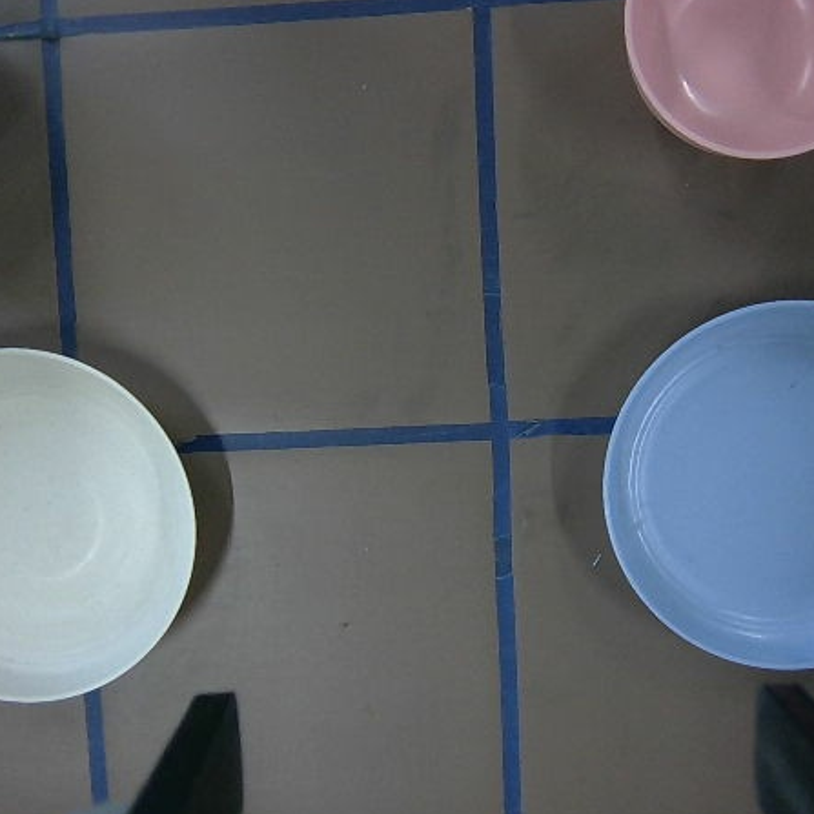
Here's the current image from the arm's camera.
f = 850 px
Query: Does the plate at <793, 465> lie left or right of the jaws?
A: right B: left
Result: A
